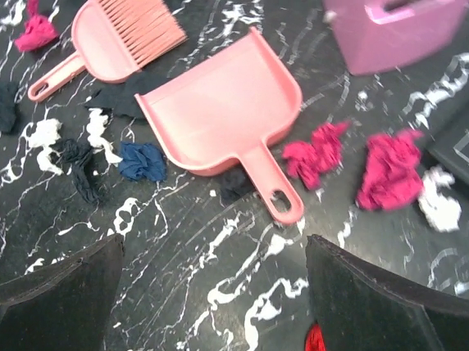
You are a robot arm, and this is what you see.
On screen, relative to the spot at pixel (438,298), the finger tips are higher.
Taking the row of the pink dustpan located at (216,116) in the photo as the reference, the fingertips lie below it.
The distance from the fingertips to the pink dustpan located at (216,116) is 21.2 centimetres.
